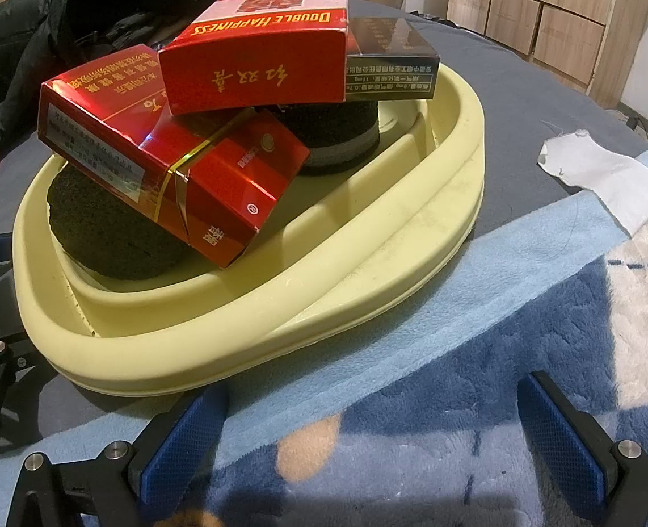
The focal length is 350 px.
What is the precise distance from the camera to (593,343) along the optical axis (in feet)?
0.316

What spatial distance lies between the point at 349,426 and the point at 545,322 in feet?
0.251

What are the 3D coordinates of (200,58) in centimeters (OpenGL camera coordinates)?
(-3.5, 5.4, -7.8)

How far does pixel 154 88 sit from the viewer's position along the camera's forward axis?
100mm

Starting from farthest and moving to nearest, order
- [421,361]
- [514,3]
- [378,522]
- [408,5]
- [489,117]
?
[408,5] > [514,3] > [489,117] > [421,361] > [378,522]

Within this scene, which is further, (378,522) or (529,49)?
(529,49)

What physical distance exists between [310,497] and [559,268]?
123 mm

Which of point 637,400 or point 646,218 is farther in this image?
point 646,218

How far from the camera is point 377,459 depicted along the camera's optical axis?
0.090 meters

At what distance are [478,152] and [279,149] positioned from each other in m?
0.069

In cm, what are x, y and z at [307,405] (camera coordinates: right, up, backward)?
(-0.6, -4.3, -10.2)

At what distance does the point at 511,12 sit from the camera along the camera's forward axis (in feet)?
4.248

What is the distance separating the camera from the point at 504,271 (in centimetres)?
12.0

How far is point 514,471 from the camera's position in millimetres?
79

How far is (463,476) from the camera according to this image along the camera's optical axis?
0.082 metres

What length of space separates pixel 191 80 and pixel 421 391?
0.371ft

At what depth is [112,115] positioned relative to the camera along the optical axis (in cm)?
8.6

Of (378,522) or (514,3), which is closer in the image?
(378,522)

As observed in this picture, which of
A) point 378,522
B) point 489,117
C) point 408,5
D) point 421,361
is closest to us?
point 378,522

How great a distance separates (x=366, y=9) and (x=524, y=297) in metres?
0.526

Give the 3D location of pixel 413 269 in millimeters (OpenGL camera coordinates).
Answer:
(25, -2, -95)

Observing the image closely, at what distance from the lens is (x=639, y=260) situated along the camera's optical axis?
0.111 metres

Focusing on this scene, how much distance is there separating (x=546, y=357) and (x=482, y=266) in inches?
1.65
